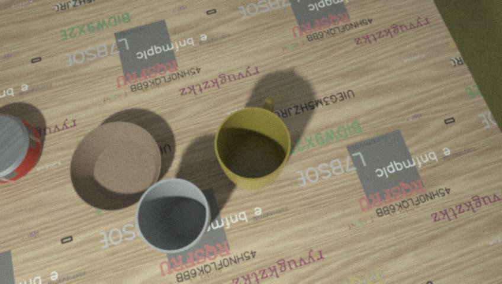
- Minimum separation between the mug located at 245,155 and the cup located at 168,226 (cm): 3.3 centimetres
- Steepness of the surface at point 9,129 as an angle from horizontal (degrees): 0°
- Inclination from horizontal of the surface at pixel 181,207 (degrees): 0°
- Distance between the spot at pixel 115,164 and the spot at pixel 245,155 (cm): 16.9 centimetres
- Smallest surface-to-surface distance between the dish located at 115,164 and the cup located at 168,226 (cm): 1.8 centimetres
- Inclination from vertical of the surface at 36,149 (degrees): 0°
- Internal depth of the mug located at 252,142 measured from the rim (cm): 9.3 centimetres
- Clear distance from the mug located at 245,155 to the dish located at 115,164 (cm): 7.2 centimetres
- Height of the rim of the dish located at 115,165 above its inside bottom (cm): 3.2 centimetres
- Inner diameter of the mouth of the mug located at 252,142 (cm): 7.5 centimetres
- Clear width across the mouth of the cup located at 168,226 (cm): 6.9 centimetres
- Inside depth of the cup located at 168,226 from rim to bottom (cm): 8.6 centimetres
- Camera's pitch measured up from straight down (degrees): 15°
